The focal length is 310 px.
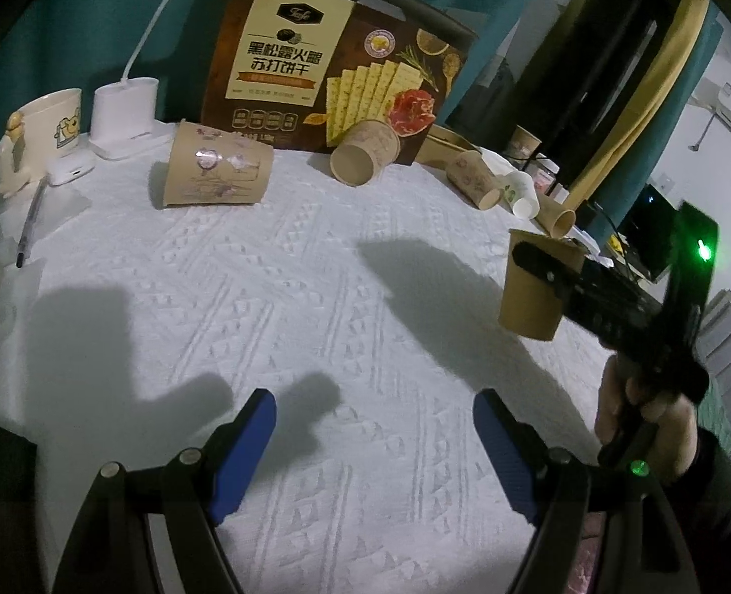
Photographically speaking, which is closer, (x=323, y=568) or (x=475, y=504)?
(x=323, y=568)

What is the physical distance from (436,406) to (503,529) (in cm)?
10.1

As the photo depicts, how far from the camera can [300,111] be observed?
0.329 m

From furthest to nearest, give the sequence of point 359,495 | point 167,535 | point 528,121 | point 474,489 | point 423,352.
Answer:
1. point 528,121
2. point 423,352
3. point 474,489
4. point 359,495
5. point 167,535

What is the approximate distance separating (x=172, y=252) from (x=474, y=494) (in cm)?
26.4

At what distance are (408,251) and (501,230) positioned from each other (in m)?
0.231

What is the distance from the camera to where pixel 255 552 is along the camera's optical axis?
0.321 ft

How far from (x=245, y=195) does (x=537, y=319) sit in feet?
0.836

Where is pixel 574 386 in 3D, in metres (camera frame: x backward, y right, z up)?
(-0.265, 0.226, -0.094)

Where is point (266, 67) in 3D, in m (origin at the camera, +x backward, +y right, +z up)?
(-0.264, -0.113, 0.261)

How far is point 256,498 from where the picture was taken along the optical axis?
0.117 meters

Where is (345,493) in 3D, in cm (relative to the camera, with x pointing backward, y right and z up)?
(-13.5, -1.1, -10.1)

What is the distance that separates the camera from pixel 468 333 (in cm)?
25.3

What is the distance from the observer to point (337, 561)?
0.107 m

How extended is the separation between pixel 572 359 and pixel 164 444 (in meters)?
0.387

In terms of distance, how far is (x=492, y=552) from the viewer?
0.421 ft

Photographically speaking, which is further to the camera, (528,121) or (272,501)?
(528,121)

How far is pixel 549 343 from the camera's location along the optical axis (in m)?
0.295

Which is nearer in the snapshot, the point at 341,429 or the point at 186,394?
the point at 186,394

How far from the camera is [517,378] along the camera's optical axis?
241 mm

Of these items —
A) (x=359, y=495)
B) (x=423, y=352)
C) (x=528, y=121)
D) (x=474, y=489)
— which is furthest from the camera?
(x=528, y=121)

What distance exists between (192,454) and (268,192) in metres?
0.265

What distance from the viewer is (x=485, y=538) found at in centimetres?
13.4
